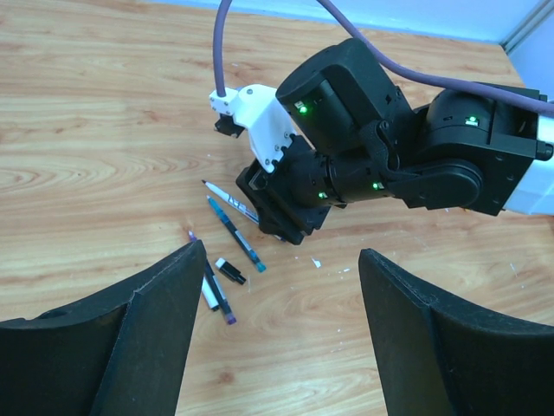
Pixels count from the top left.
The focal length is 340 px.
The depth of the purple pen near column 216, row 290 is 384 mm.
The depth of the spot at pixel column 428, row 265 is 487 mm.
The depth of the spot at pixel column 215, row 144 is 477 mm.
The depth of the spot at pixel column 67, row 142 is 419 mm.
